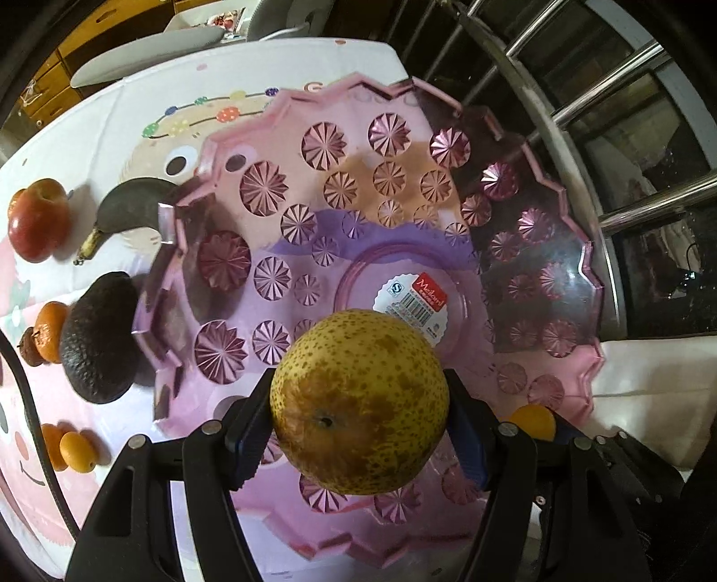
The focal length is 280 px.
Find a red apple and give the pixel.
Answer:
[38,220]

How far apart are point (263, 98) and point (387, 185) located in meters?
0.142

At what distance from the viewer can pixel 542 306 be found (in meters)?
0.172

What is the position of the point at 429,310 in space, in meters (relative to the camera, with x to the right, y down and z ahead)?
(0.048, 0.004, 0.181)

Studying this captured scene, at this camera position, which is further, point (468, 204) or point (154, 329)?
point (468, 204)

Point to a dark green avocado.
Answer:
(99, 345)

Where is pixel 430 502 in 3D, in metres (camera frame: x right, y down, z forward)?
(0.042, 0.113, 0.123)

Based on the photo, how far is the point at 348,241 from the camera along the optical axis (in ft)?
0.575

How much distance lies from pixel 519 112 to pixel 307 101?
26.4 cm

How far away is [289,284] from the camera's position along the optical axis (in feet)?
0.499

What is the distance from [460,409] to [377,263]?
0.382 ft

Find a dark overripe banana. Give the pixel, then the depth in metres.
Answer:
[130, 208], 0.127 metres

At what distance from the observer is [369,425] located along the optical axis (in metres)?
0.073

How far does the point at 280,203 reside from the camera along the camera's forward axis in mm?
136

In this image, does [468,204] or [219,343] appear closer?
[219,343]

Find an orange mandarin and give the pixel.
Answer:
(49, 329)

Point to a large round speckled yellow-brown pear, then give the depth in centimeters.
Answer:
(359, 401), 7.5 centimeters

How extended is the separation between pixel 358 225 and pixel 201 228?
101 mm

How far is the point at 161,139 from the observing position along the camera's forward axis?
0.156 m

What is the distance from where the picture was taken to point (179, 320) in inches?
3.82

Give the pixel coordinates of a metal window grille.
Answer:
[614,82]

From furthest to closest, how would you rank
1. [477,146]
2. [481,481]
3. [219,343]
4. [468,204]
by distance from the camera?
[468,204], [477,146], [219,343], [481,481]

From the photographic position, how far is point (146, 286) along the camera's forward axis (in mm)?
87
